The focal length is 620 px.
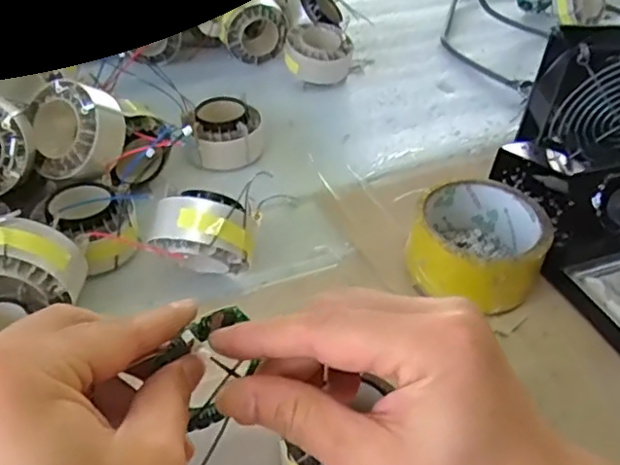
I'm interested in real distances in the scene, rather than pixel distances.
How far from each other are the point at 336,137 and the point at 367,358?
365 millimetres

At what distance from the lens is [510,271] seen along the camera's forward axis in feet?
1.243

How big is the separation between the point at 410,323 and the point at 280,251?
0.782 feet

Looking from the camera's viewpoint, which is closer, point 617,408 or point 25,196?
point 617,408

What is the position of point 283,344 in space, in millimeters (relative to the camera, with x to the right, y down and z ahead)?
(-10, 43, 236)

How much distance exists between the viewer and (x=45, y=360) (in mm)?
186

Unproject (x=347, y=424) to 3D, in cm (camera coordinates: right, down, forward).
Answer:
(1.4, 6.9, 22.3)

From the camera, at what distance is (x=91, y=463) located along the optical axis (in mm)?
178

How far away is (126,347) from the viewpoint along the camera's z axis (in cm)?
21.6

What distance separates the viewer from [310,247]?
0.449 meters

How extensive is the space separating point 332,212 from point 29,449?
0.328m

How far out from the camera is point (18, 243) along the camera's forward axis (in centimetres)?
34.0

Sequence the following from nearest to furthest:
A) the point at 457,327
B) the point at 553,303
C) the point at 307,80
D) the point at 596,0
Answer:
the point at 457,327
the point at 553,303
the point at 307,80
the point at 596,0

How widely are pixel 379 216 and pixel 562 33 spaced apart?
19.1cm

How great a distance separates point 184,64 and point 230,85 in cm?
5.9

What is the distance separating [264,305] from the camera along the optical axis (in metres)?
0.392

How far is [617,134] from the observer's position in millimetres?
486

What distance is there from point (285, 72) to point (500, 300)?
35.7cm

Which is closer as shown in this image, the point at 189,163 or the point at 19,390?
the point at 19,390

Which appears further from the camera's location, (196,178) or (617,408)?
(196,178)

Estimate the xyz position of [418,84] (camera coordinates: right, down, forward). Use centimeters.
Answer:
(11.2, -15.3, 64.5)

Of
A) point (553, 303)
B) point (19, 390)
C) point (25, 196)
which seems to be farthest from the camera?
point (25, 196)

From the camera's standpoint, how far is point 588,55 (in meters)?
0.434
